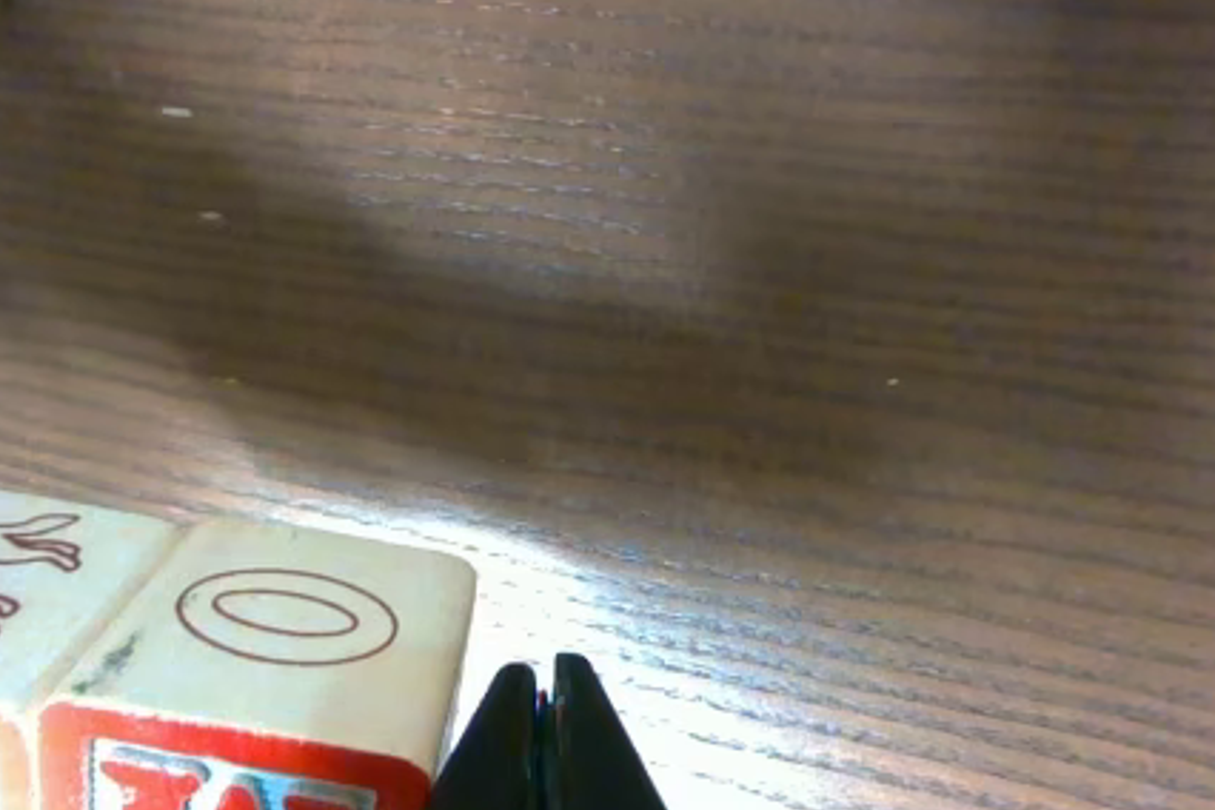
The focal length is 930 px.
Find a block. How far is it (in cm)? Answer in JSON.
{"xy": [246, 717], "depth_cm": 7.5}
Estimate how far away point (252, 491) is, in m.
0.148
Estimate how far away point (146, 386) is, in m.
0.151
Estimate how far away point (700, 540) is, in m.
0.134
